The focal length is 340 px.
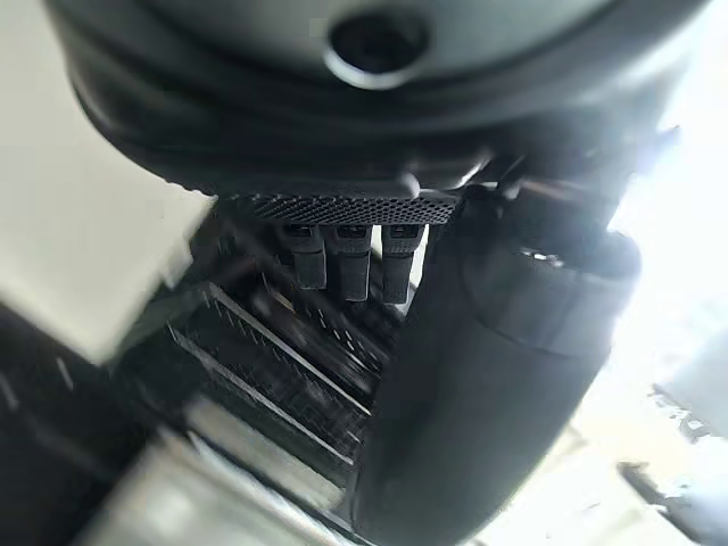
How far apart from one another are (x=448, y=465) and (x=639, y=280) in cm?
5.2

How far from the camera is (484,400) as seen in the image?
6.6 cm

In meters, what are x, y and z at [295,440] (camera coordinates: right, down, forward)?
(-0.158, 0.277, 0.622)

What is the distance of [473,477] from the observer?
0.075 m

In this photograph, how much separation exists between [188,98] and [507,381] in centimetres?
6.7

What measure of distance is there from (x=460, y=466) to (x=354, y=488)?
42 millimetres

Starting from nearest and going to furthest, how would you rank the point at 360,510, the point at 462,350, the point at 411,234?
the point at 462,350, the point at 360,510, the point at 411,234

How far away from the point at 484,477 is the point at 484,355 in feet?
0.099

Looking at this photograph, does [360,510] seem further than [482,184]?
Yes

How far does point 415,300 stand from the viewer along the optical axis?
0.255 feet

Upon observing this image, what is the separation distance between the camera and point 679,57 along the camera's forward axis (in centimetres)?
4.0

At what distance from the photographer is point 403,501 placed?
86 millimetres

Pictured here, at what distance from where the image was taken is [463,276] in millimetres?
61

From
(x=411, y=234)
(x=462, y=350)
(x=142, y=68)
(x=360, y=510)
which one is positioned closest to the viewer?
(x=142, y=68)

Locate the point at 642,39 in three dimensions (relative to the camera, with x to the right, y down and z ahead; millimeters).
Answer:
(29, -28, 39)

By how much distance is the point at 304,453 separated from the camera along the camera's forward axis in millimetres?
630

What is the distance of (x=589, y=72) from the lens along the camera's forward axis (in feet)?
0.141

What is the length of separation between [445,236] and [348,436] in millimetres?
627

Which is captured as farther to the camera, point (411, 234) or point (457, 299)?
point (411, 234)

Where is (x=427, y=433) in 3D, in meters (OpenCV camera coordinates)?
(0.010, 0.032, 0.075)

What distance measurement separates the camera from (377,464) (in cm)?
9.2

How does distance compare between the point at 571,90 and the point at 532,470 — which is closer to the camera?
the point at 571,90
